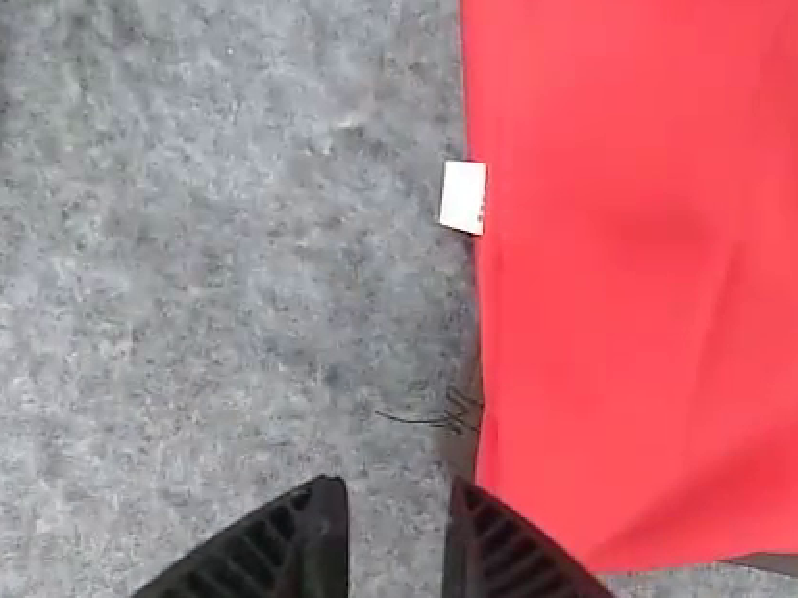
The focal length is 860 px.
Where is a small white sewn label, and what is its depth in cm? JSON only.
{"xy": [464, 179], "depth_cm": 18.7}
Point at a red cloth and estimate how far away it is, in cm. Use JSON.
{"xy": [739, 102], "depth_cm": 16.4}
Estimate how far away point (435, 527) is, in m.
0.237
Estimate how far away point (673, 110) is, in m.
0.163
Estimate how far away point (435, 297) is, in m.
0.218
